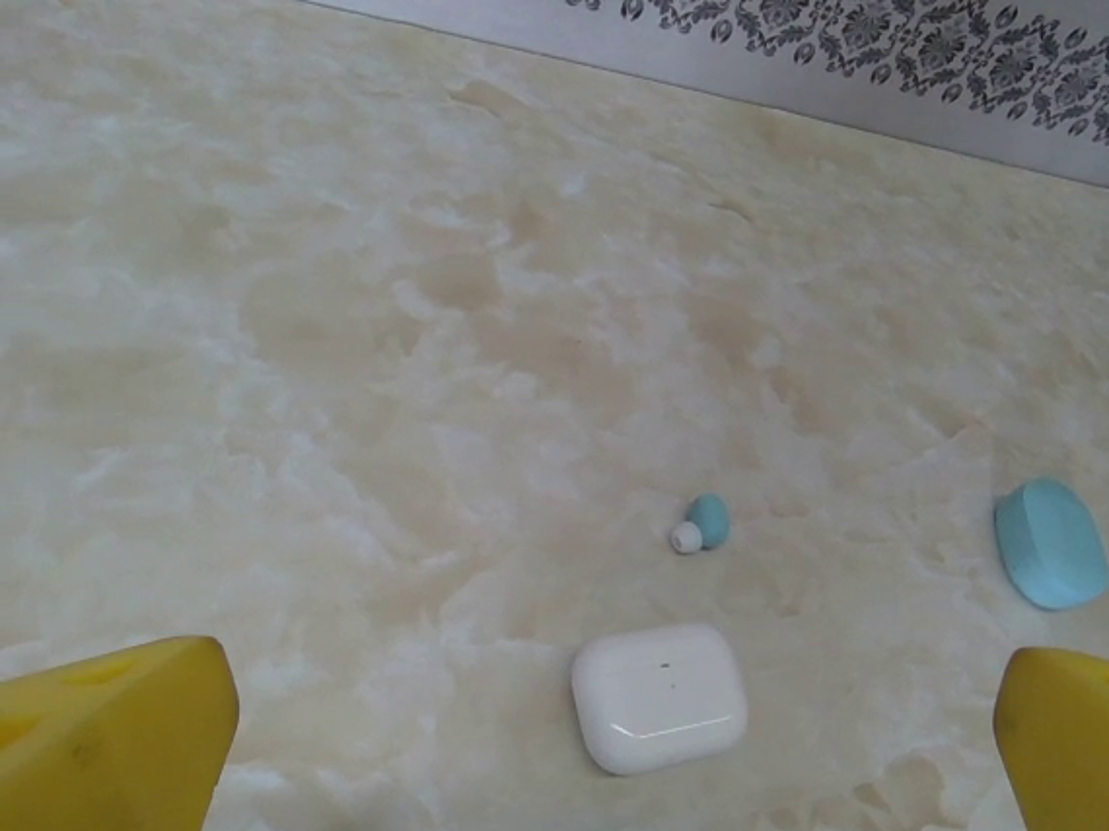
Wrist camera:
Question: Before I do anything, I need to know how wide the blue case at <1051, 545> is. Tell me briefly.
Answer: For the blue case at <1051, 545>, the width is 46 mm.

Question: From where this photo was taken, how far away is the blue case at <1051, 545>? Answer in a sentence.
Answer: The estimated depth of the blue case at <1051, 545> from the camera is 339 mm.

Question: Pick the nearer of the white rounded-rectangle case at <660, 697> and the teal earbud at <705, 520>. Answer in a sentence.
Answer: Of the white rounded-rectangle case at <660, 697> and the teal earbud at <705, 520>, the shallower in depth is the white rounded-rectangle case.

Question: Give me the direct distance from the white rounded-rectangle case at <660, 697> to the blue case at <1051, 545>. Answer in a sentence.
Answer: Taking depth into account, the white rounded-rectangle case at <660, 697> and the blue case at <1051, 545> are 204 mm apart.

